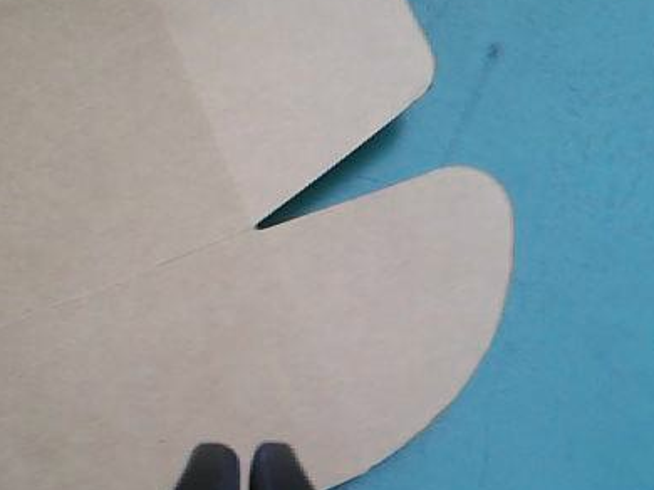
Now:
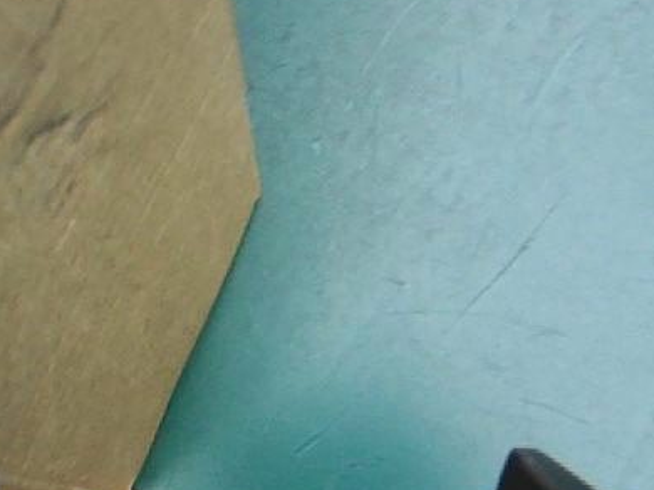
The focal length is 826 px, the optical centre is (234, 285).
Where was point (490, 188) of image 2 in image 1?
[320, 52]
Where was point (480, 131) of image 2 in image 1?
[309, 19]
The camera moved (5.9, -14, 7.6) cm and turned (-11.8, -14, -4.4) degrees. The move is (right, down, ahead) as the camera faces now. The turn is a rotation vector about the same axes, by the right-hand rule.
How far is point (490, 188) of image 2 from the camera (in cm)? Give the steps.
Match in image 1: (320, 52)
Lens distortion: small
Corrected for the turn = (320, 52) rotated by (11.8, 14, 4.4) degrees = (580, -152)
Parallax in y = -152 − 188 = -340 px
Pixels from centre = -152 − 285 = -437 px
Depth = (focal length × move down − pixels from centre × move ahead) ÷ parallax = (826 × (-14) − (-437) × 7.6) ÷ (-340) = (-11564 − (-3321.2)) ÷ (-340) = -8242.8 ÷ (-340) = 24.2 cm
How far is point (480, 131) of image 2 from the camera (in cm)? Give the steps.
Match in image 1: (309, 19)
Lens distortion: small
Corrected for the turn = (309, 19) rotated by (11.8, 14, 4.4) degrees = (572, -193)
Parallax in y = -193 − 131 = -324 px
Pixels from centre = -193 − 285 = -478 px
Depth = (focal length × move down − pixels from centre × move ahead) ÷ parallax = (826 × (-14) − (-478) × 7.6) ÷ (-324) = (-11564 − (-3632.8)) ÷ (-324) = -7931.2 ÷ (-324) = 24.5 cm
